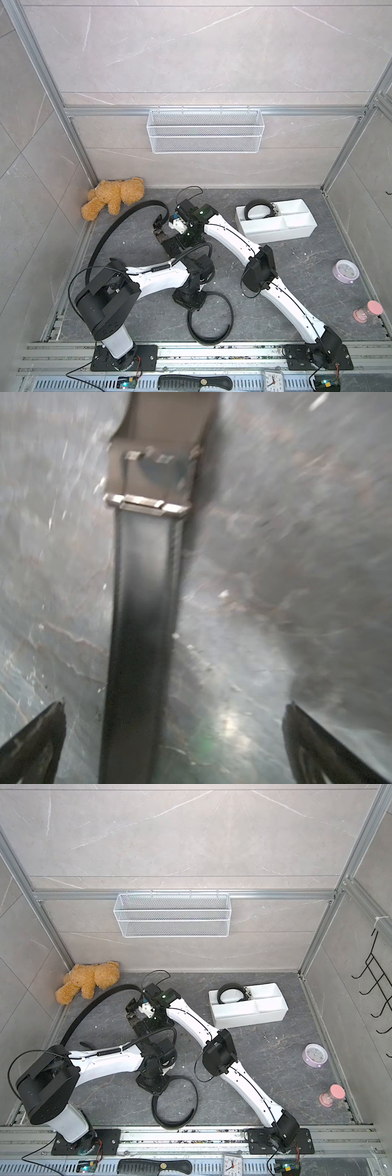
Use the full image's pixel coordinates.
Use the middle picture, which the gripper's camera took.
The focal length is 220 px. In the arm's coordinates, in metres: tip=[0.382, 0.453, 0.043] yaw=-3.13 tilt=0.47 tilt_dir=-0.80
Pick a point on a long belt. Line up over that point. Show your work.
Long belt: pixel (143, 613)
Where the gripper would land: (197, 681)
Error right in the picture: about -0.030 m
Error up in the picture: about 0.034 m
Picture right, in the arm's axes = (cos(yaw), sin(yaw)) = (cos(-3.13), sin(-3.13)) = (-1.000, -0.012)
Picture up, in the arm's axes = (-sin(yaw), cos(yaw)) = (0.012, -1.000)
Move = error right * picture right + error up * picture up = -0.030 * (-1.000, -0.012) + 0.034 * (0.012, -1.000) = (0.030, -0.034) m
Goal = tip + move = (0.382, 0.453) + (0.030, -0.034) = (0.412, 0.419) m
Length of the move = sqrt(0.030^2 + (-0.034)^2) = 0.045 m
Lined up already (within 0.02 m)? 0.045 >= 0.02, so no
